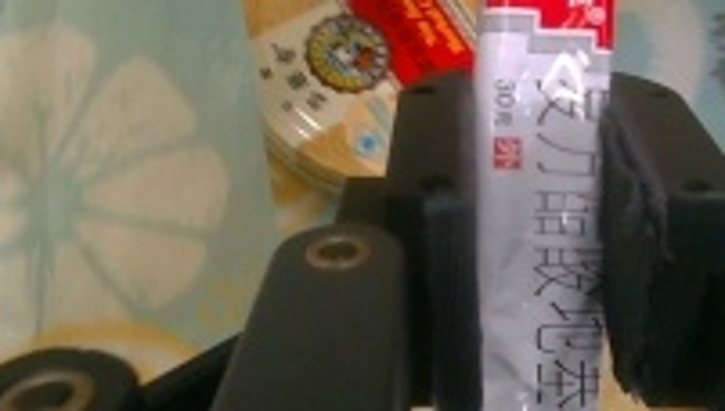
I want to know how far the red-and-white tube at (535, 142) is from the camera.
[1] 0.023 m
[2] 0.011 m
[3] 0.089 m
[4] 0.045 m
3
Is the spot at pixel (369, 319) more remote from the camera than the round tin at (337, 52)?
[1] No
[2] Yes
1
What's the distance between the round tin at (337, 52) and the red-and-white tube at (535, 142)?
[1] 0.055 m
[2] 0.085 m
2
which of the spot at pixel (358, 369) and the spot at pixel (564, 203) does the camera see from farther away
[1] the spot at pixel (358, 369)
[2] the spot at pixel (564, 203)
2
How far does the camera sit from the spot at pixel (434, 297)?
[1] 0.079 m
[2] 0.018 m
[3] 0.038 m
1
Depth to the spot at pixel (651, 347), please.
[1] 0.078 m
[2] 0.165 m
1
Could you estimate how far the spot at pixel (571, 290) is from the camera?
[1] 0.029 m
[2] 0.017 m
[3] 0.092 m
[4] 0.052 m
3
